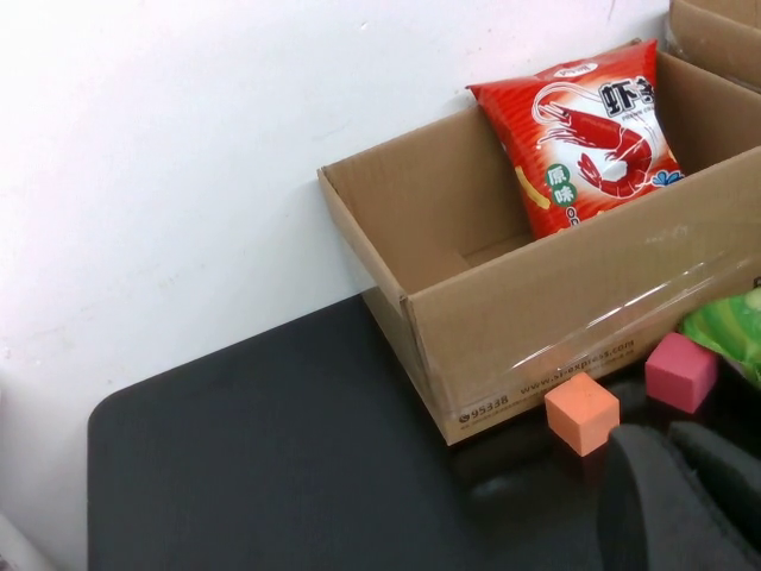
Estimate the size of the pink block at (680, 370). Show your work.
Real size ≈ 4.8 cm
Opposite edges: (664, 401), (696, 344)
Size in the image = √((696 - 664)² + (401 - 344)²) = 65 px
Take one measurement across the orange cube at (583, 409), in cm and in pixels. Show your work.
Real size ≈ 4.7 cm
Opposite edges: (558, 435), (605, 389)
Size in the image = √((605 - 558)² + (435 - 389)²) = 66 px
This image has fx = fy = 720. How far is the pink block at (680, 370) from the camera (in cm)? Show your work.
Depth = focal length · real size / size in the image = 720 · 4.8 / 65 = 53.2 cm
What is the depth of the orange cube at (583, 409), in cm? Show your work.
Depth = focal length · real size / size in the image = 720 · 4.7 / 66 = 51.3 cm
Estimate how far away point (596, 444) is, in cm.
51.1
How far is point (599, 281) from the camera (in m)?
0.490
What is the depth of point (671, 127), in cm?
66.2
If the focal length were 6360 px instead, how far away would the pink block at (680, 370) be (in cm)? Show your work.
Depth = focal length · real size / size in the image = 6360 · 4.8 / 65 = 469.7 cm
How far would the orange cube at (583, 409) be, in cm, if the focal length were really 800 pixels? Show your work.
Depth = focal length · real size / size in the image = 800 · 4.7 / 66 = 57.0 cm
